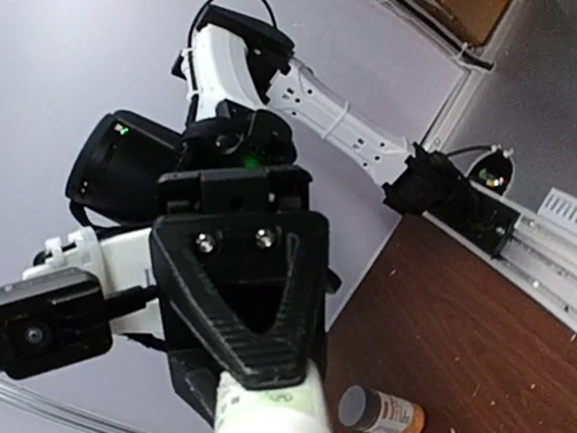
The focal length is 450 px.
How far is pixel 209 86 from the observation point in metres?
0.383

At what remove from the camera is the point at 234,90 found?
1.221ft

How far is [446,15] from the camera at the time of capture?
2.391 feet

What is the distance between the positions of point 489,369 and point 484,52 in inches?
22.35

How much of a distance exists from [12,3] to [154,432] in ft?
3.013

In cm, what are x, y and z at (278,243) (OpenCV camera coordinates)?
(-0.4, 1.0, 15.7)

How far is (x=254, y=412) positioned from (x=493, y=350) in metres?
0.480

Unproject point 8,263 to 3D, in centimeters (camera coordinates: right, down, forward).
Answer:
(-51.7, 7.7, 71.9)

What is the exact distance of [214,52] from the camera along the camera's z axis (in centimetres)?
41.9

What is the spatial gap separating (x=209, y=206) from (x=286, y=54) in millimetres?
382

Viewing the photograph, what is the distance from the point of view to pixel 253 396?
101mm

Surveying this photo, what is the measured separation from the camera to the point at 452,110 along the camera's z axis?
0.766 m

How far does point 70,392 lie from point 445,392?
76.0cm

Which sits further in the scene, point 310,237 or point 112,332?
point 112,332

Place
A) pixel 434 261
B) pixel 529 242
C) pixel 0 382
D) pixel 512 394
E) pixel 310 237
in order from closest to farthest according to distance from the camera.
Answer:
pixel 310 237 → pixel 512 394 → pixel 529 242 → pixel 434 261 → pixel 0 382

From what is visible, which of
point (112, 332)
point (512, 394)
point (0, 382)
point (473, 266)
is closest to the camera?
point (112, 332)

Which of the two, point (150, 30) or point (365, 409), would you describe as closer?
point (365, 409)

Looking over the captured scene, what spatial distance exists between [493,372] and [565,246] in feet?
0.556

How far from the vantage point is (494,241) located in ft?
1.804

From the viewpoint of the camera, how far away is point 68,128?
26.58 inches

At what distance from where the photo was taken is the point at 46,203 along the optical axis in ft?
2.313

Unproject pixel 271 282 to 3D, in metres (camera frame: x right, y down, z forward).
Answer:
(-0.006, 0.023, 0.157)

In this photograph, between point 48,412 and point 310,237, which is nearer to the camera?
point 310,237
